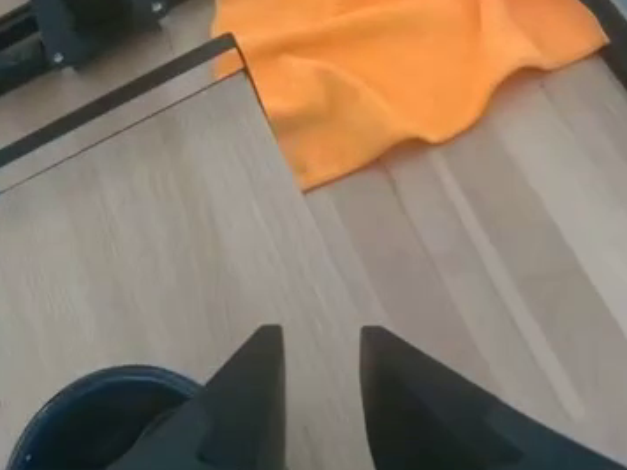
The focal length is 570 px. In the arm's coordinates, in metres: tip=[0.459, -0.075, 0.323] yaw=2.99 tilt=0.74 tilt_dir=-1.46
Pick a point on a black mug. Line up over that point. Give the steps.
Black mug: at (97, 414)
Going straight down, the gripper lands at: (383, 438)
Offset right in the picture ≈ -0.105 m
Offset up in the picture ≈ 0.001 m
Picture right, in the arm's axes = (cos(yaw), sin(yaw)) = (cos(2.99), sin(2.99)) = (-0.989, 0.151)
Picture up, in the arm's axes = (-sin(yaw), cos(yaw)) = (-0.151, -0.989)
Move = offset right · picture right + offset up · picture up = -0.105 · (-0.989, 0.151) + 0.001 · (-0.151, -0.989) = (0.104, -0.017) m
New position = tip + move = (0.459, -0.075) + (0.104, -0.017) = (0.563, -0.092) m
Distance to move = √(0.104² + (-0.017)²) = 0.105 m
Lined up to begin with (within 0.02 m)? 0.105 ≥ 0.02, so no
